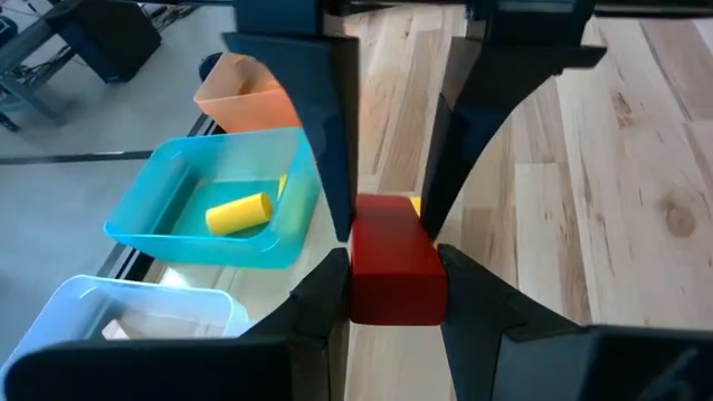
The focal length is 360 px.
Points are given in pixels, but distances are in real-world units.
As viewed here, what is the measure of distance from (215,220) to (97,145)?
2603mm

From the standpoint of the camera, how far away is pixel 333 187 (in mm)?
117

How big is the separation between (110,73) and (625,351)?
3.618 meters

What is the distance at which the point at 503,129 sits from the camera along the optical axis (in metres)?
0.358

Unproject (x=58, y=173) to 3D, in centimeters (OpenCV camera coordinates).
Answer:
(-192.0, -17.3, 232.4)

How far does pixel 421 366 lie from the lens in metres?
0.248

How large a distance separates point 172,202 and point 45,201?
7.938 ft

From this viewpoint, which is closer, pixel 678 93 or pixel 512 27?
pixel 512 27

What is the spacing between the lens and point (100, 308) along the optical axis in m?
0.336

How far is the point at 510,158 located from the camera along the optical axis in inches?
13.12

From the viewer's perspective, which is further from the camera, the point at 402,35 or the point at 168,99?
the point at 168,99

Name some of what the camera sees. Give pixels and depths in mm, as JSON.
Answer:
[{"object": "red bar block", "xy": [396, 261], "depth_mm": 93}, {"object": "yellow cylinder", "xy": [239, 211], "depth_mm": 359}]

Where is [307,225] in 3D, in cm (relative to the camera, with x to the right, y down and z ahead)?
(-4.7, 2.4, 35.4)

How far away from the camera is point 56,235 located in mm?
1933

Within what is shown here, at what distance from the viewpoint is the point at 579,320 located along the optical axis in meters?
0.236

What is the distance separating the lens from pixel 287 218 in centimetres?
31.3

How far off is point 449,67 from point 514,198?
0.229 metres

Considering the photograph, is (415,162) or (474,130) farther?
(415,162)
